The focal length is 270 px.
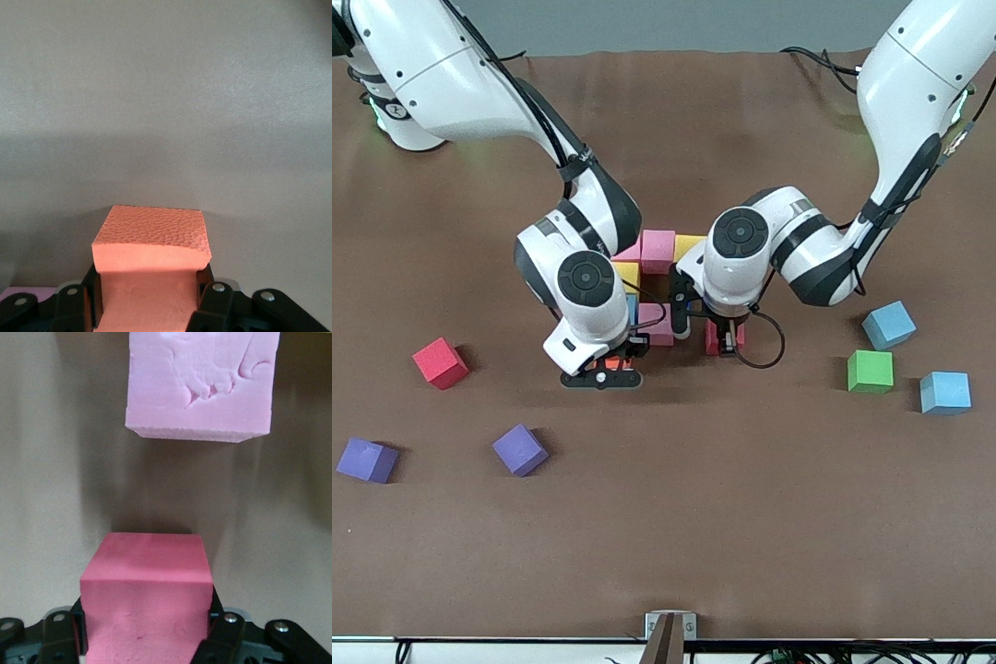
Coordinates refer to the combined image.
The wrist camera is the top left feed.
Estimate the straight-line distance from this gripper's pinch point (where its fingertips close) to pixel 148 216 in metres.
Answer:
0.03

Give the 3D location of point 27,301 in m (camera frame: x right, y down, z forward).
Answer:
(-0.055, 0.054, 0.106)

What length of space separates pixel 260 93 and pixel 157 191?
95 mm

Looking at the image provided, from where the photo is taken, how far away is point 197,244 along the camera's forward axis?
0.13 m

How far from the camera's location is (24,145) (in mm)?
180

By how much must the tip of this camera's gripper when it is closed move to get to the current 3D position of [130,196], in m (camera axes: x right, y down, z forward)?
(-0.015, -0.039, 0.020)

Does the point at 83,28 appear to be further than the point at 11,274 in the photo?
No

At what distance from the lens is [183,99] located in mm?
175

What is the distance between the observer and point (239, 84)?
0.17 meters

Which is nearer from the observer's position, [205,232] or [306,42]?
[205,232]

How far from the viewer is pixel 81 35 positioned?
170 mm

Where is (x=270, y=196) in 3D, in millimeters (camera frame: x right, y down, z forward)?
(73, 22, 185)

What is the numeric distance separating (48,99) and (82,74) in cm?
2.7

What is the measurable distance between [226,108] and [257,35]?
0.05 meters

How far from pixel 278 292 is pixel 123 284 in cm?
7.1

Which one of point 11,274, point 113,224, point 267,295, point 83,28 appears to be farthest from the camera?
point 11,274

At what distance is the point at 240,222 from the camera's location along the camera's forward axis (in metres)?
0.19

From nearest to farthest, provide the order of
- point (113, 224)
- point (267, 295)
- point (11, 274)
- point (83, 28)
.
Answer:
1. point (267, 295)
2. point (113, 224)
3. point (83, 28)
4. point (11, 274)

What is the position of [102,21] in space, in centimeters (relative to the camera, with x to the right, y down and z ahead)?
(-4.0, -9.1, 16.8)

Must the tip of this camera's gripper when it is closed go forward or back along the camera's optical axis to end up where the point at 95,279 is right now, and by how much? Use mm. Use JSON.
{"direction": "back", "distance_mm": 37}

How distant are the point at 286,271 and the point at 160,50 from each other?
179mm

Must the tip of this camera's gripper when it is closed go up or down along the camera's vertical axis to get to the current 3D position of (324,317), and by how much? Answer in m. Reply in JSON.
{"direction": "down", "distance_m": 0.055}

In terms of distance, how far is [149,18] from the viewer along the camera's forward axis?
0.17 m

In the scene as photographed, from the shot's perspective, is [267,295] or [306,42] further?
[306,42]

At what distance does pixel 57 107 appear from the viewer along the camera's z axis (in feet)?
0.58

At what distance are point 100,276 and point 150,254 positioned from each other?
0.091ft

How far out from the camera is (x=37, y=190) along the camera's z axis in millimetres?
184
